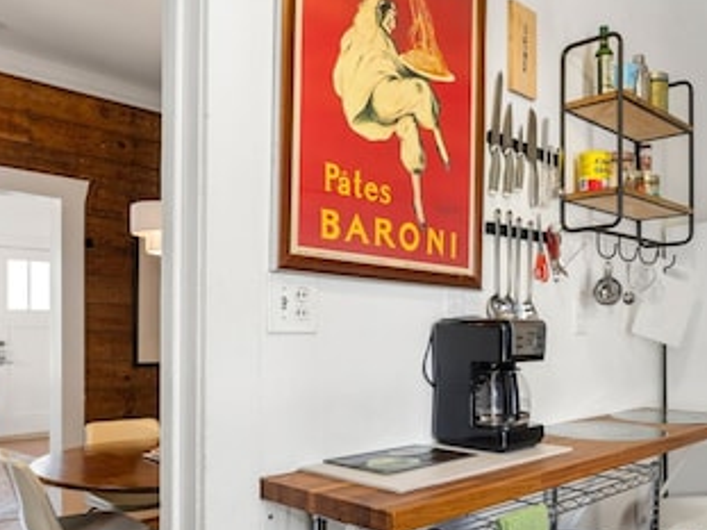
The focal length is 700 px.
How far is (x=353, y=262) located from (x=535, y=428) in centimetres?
60

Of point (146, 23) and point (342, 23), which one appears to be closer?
point (342, 23)

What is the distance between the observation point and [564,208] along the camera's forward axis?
218 cm

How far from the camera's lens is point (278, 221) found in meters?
1.43

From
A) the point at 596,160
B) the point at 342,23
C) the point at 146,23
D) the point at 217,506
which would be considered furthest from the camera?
the point at 146,23

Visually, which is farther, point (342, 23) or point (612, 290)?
point (612, 290)

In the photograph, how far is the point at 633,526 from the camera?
2318mm

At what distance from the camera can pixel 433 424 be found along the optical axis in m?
1.71

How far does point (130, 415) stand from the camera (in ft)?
15.7

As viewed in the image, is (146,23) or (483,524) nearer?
(483,524)

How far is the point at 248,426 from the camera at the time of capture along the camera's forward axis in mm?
1358

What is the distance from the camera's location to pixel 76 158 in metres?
4.58

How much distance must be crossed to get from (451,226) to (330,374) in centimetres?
52

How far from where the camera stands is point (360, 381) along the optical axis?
1.58 metres

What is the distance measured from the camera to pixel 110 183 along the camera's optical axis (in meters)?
4.74

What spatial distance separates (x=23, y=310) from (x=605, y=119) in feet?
23.8

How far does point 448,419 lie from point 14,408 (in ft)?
23.8

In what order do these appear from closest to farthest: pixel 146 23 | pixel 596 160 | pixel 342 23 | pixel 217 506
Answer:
pixel 217 506 < pixel 342 23 < pixel 596 160 < pixel 146 23

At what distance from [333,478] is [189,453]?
0.27m

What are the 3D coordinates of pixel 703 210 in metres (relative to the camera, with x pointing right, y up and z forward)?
(1.54, 0.24, 2.92)

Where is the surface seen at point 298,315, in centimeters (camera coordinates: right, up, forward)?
(-11, -11, 147)

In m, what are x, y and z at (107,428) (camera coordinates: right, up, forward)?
(-1.15, -0.80, 3.46)

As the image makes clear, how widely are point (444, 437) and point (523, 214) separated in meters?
0.74
